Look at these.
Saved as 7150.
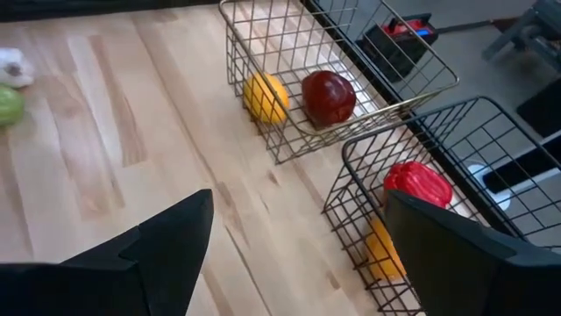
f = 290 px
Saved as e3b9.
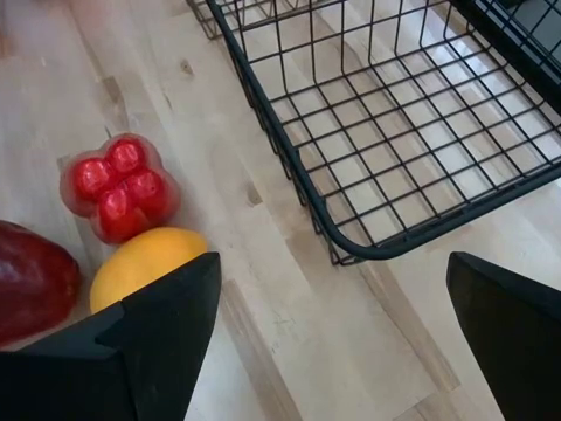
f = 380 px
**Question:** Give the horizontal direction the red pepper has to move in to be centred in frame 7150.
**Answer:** left

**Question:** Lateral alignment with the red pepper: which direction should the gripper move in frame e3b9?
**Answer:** left

